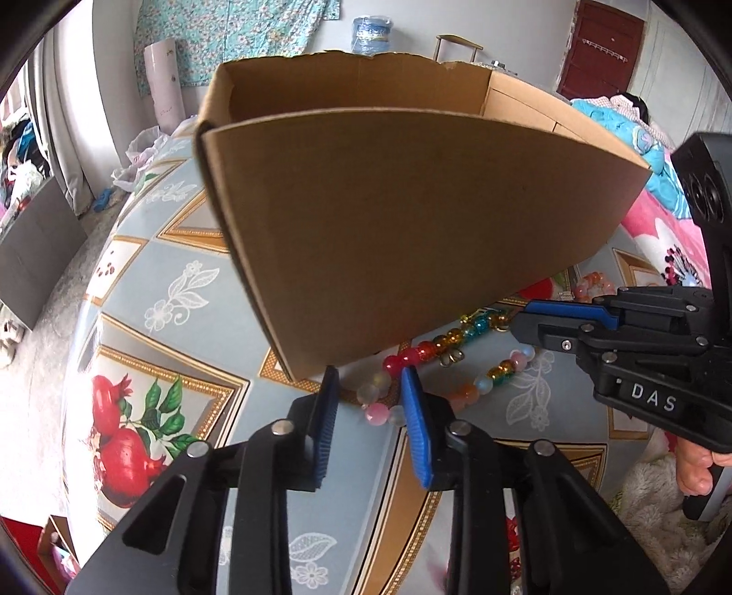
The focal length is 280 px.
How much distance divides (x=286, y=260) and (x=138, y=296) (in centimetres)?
15.8

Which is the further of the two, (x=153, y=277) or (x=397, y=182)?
(x=153, y=277)

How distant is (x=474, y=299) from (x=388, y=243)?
82mm

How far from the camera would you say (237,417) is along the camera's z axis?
0.378ft

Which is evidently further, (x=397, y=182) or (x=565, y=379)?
(x=565, y=379)

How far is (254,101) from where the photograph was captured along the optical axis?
0.620ft

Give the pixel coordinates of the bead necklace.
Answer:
[451,341]

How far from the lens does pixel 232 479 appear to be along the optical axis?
0.064 metres

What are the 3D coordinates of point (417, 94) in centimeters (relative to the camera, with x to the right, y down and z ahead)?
(5.7, -24.1, 24.6)

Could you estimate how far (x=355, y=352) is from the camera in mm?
126

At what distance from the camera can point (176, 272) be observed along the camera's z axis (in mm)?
158

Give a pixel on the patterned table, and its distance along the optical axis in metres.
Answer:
[183,284], 0.154 metres

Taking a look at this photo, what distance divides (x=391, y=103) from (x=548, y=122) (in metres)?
0.173

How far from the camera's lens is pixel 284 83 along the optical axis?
7.37 inches

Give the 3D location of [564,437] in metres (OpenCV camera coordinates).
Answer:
(0.110, 0.071, 0.116)

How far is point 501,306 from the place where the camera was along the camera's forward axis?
0.163m

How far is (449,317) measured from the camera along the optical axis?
0.469ft

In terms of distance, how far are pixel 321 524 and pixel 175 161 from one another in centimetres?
38.4

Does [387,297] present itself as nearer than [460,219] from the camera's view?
No
